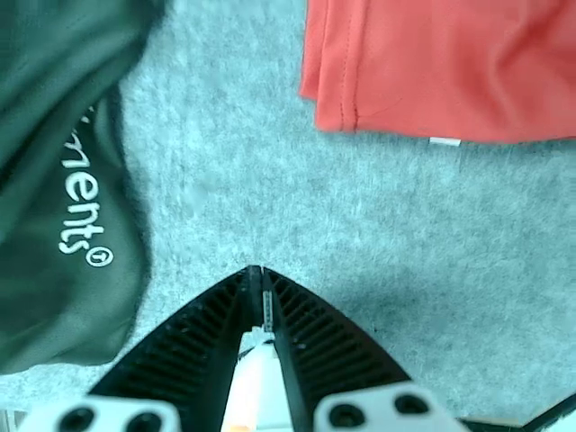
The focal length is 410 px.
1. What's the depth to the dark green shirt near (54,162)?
0.168 metres, roughly.
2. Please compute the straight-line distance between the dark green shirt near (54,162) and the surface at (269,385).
About 0.172 metres.
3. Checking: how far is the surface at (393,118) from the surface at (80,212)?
Best guess: 0.147 metres.
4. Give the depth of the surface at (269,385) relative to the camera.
Looks like 0.249 metres.
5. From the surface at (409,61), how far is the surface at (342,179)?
It's about 0.062 metres.
